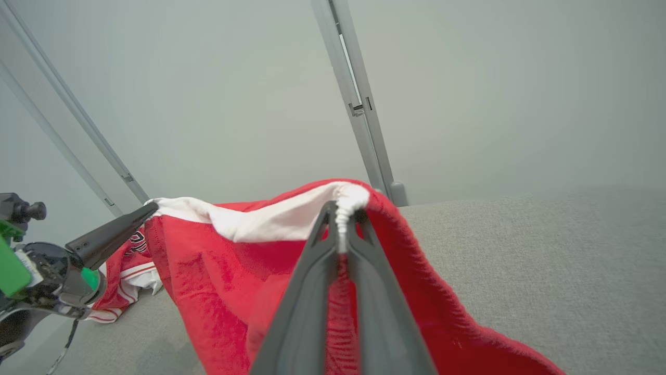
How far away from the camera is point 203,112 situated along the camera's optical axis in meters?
0.763

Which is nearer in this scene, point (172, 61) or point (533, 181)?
point (533, 181)

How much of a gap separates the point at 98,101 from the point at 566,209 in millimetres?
1266

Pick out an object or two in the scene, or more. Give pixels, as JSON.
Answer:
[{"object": "garment", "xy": [218, 260]}]

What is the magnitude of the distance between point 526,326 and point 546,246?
105 mm

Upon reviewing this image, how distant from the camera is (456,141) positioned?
0.635 m

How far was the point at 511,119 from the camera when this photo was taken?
57.7 centimetres

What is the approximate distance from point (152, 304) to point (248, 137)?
1.625 ft

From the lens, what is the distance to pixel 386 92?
24.29 inches

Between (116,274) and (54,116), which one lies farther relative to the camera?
(54,116)

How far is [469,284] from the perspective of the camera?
0.263 meters

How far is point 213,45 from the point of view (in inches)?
25.55

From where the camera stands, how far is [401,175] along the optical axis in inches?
28.42

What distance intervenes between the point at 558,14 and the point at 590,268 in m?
0.499

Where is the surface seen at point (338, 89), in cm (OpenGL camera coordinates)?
(1.6, 23.9, -63.0)

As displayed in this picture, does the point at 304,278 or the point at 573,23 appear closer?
the point at 304,278

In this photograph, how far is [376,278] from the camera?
0.067 metres

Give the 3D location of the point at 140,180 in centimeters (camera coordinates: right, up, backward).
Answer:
(-76.5, 2.3, -100.0)
